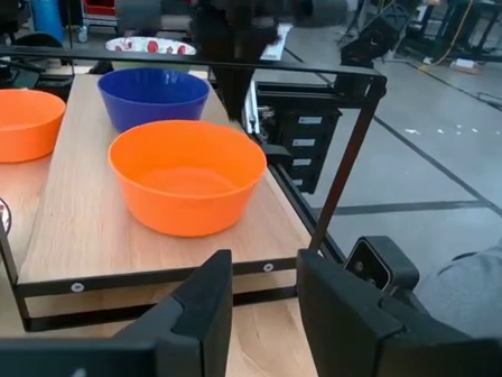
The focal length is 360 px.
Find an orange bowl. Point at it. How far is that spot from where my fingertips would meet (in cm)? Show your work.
Where the fingertips would meet: at (267, 269), depth ≈ 11.0 cm
Orange bowl: at (187, 163), depth ≈ 32.9 cm
Forward = object depth − fingertip depth = 32.9 − 11.0 = 21.9 cm
Right of the fingertips ≈ -5.2 cm
Down from the fingertips ≈ -5.8 cm
Distance = √(forward² + right² + down²) = √(21.9² + (-5.2)² + (-5.8)²) = 23.2 cm
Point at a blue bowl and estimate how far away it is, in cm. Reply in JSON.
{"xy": [149, 94], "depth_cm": 44.2}
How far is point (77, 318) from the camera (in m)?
0.254
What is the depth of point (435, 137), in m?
2.647
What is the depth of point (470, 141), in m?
2.660
